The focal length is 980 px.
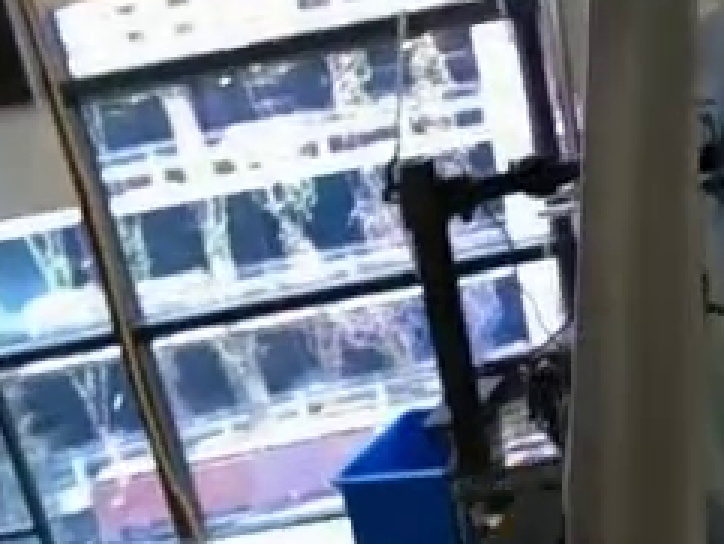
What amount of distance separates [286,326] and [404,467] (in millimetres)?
1075

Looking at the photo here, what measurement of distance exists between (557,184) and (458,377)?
29.7 cm

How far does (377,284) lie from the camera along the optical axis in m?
3.465

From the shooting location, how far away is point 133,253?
3.462m

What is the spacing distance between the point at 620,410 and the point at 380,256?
11.062ft

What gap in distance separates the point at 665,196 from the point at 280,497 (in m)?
3.597

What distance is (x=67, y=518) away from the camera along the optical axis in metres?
3.557

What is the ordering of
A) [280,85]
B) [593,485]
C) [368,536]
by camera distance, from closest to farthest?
[593,485] → [368,536] → [280,85]

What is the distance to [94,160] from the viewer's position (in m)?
3.412

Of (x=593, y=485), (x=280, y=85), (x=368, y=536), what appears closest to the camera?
(x=593, y=485)

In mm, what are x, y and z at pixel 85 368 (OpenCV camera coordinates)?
(-925, 338, 3501)

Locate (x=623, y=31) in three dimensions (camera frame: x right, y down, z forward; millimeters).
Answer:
(27, -24, 98)

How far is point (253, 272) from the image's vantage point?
3.473m

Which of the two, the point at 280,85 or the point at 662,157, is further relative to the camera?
the point at 280,85

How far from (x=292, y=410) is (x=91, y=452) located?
704mm

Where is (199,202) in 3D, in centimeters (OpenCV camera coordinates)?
(-52.5, -22.3, 343.9)

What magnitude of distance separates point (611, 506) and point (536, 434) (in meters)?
1.256

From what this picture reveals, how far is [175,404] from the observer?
353.7 centimetres

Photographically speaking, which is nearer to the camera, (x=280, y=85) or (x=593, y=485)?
(x=593, y=485)

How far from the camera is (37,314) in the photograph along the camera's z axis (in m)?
3.460

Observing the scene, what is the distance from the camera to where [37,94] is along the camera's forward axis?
129.45 inches

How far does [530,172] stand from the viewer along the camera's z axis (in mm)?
1289
